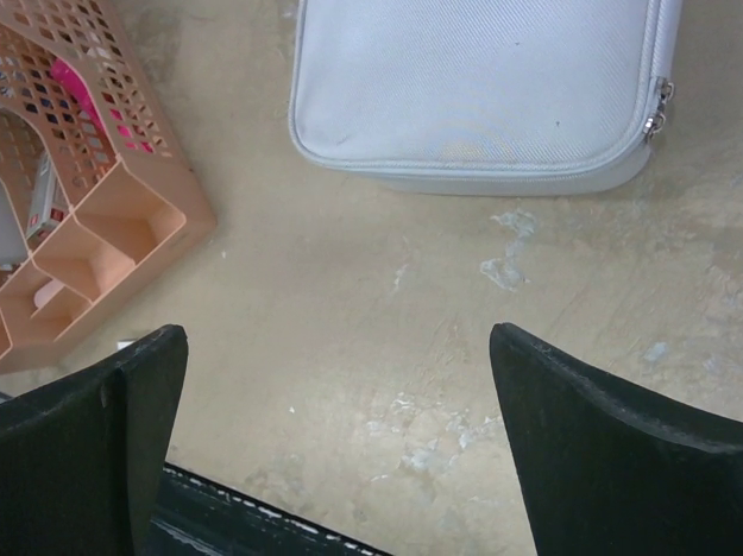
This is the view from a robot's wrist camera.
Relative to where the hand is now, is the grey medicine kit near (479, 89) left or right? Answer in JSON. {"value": "right"}
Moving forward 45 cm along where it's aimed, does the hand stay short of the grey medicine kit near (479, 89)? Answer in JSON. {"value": false}
